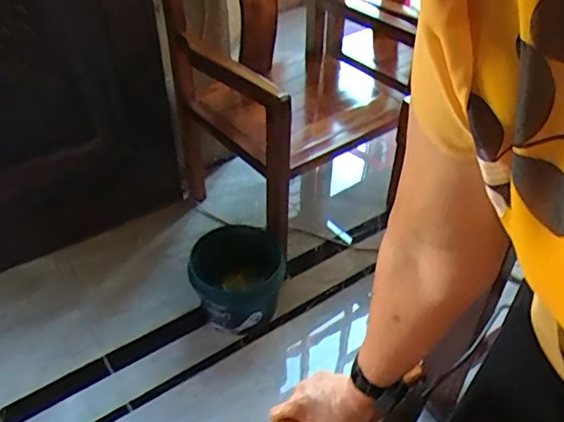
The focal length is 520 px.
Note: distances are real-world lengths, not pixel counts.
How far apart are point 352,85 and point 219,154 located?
57.9 centimetres

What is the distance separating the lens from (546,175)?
27.1 centimetres

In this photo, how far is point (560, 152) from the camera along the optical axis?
0.850ft

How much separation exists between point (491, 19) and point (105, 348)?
1.450m

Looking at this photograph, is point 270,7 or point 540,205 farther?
point 270,7

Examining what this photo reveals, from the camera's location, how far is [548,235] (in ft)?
0.940

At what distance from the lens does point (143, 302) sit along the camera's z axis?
1569mm

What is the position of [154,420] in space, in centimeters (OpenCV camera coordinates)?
(-31.1, 51.4, 128.2)

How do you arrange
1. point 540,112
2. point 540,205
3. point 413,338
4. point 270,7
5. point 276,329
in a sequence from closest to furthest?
point 540,112, point 540,205, point 413,338, point 276,329, point 270,7

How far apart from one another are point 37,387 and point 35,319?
18.3 cm

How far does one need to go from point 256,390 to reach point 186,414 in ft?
0.621

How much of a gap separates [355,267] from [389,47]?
943mm

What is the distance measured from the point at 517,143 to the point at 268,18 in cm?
150.2

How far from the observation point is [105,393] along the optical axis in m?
1.344

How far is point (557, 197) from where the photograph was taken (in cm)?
27.3

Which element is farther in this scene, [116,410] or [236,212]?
[236,212]

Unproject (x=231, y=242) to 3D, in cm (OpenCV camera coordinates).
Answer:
(-14.7, 9.3, 153.1)

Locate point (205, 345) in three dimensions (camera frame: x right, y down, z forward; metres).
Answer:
(-0.212, 0.373, 1.452)

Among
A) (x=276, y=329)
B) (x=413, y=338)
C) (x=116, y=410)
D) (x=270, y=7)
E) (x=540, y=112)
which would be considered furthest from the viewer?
(x=270, y=7)

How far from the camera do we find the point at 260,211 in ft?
6.143

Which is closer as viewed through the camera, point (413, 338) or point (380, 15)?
point (413, 338)

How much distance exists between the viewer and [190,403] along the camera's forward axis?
1318mm

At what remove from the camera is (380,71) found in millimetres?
2056
